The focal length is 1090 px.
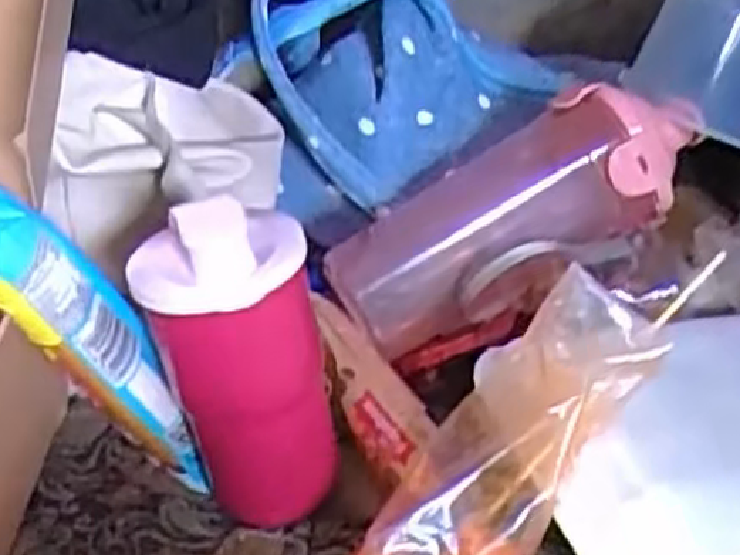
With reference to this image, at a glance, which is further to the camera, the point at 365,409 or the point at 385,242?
the point at 385,242

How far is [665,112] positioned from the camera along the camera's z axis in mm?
609

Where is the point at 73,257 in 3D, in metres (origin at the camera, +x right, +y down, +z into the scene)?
(-0.126, -0.008, 0.464)

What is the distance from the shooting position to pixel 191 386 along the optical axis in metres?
0.483

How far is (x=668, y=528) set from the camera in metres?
0.424

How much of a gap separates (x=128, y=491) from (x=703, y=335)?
0.956 ft

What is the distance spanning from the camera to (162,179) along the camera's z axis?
56.0 centimetres

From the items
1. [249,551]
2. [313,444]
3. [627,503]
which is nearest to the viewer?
[627,503]

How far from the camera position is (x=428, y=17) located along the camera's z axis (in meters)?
0.651

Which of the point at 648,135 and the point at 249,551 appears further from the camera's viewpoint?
the point at 648,135

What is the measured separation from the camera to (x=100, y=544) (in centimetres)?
49.6

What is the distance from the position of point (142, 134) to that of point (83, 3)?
14.9 centimetres

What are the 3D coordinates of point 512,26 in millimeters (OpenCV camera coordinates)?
(117, -208, 897)

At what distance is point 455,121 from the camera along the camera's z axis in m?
0.666

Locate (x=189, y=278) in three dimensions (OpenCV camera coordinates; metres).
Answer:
(-0.075, 0.001, 0.452)

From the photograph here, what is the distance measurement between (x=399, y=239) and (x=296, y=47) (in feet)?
0.560

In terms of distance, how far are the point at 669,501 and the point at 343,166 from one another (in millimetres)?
314

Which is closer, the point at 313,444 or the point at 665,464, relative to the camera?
the point at 665,464

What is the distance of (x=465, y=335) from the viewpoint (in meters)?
0.584

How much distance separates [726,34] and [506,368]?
246mm

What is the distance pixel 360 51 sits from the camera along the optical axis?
68.6 cm

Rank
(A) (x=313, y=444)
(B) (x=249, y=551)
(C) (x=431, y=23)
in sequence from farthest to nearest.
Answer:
(C) (x=431, y=23), (A) (x=313, y=444), (B) (x=249, y=551)

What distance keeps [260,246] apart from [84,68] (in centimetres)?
17.4
